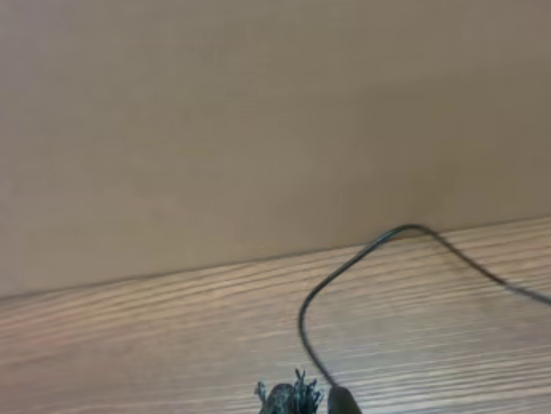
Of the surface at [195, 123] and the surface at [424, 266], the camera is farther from the surface at [424, 266].
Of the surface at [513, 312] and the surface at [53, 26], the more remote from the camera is the surface at [513, 312].
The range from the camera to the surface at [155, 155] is 16.7 in.
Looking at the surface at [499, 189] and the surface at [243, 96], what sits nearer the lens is the surface at [243, 96].
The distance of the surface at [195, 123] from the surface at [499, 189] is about 11.0 in.
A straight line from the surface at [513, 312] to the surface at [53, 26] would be 16.6 in long.
